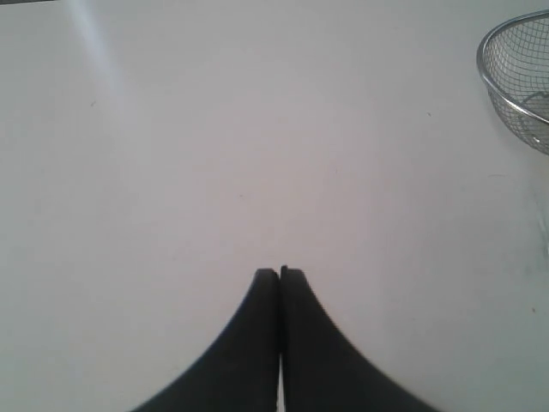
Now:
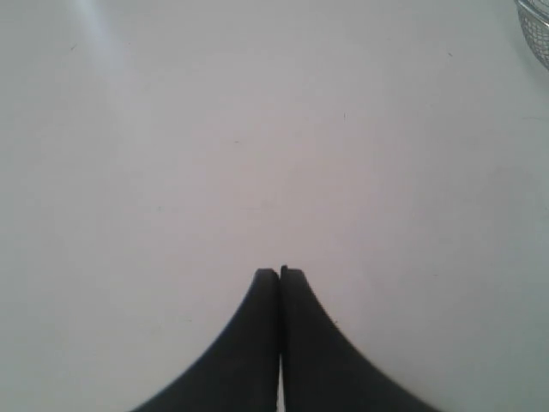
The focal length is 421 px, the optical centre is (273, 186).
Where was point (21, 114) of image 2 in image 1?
[48, 169]
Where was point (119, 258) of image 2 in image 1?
[140, 306]
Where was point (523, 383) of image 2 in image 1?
out of view
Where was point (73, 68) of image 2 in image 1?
[93, 124]
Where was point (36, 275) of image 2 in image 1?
[69, 320]
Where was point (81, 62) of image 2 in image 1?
[101, 119]
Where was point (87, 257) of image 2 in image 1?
[113, 305]
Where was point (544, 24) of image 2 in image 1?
[504, 101]
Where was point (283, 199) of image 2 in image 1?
[282, 251]
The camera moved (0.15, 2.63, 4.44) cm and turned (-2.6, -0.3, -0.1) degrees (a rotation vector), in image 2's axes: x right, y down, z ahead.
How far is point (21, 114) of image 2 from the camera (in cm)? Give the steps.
In image 1: (48, 169)
Lens distortion: small
Corrected for the turn = (48, 169) rotated by (2.6, 0.3, 0.1) degrees = (50, 149)
Shift in y = 149 - 114 = 35 px
Pixels from centre = 149 - 186 = -37 px
Depth = (focal length * move down - pixels from centre * move ahead) / shift = (421 * 2.63 - (-37) * 4.44) / 35 = (1107.23 - (-164.28)) / 35 = 1271.51 / 35 = 36.3 cm
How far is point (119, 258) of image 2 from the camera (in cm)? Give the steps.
In image 1: (140, 306)
Lens distortion: small
Corrected for the turn = (140, 306) rotated by (2.6, 0.3, 0.1) degrees = (144, 285)
Shift in y = 285 - 258 = 27 px
Pixels from centre = 285 - 186 = 99 px
Depth = (focal length * move down - pixels from centre * move ahead) / shift = (421 * 2.63 - 99 * 4.44) / 27 = (1107.23 - 439.56) / 27 = 667.67 / 27 = 24.7 cm
